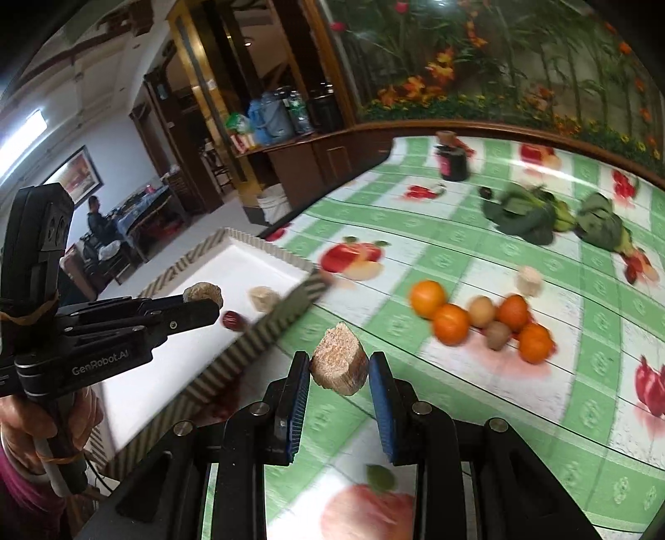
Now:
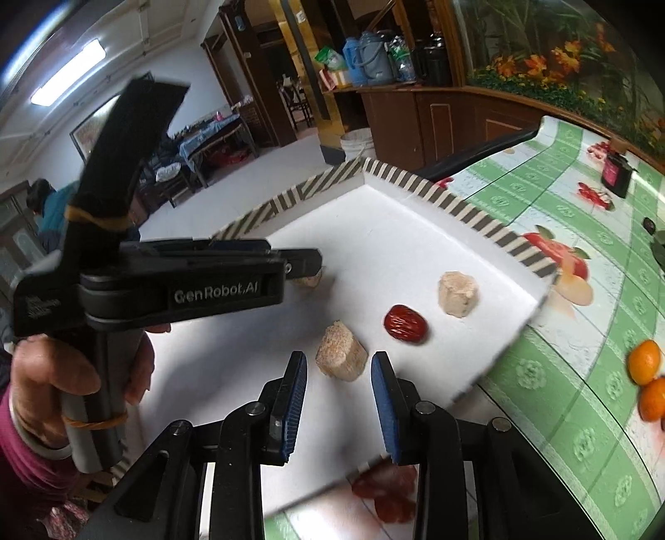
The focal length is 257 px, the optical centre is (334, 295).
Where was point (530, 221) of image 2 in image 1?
[341, 235]
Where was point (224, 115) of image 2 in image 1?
[155, 187]
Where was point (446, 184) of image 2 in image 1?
[285, 229]
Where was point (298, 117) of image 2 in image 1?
[222, 180]
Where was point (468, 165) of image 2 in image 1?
[307, 208]
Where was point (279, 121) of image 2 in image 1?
[205, 188]
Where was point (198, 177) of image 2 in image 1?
[138, 252]
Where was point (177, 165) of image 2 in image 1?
[117, 242]
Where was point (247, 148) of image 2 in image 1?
[180, 218]
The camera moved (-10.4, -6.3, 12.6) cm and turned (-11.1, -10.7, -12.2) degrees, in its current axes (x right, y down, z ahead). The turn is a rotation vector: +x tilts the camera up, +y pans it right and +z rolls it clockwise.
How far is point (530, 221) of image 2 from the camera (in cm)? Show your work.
Match in image 1: (341, 235)
Lens distortion: too large to triangulate
Depth by eye ≈ 19.8 cm
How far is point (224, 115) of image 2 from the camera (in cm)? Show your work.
Match in image 1: (155, 187)
Lens distortion: too large to triangulate
Depth by eye ≈ 320.8 cm
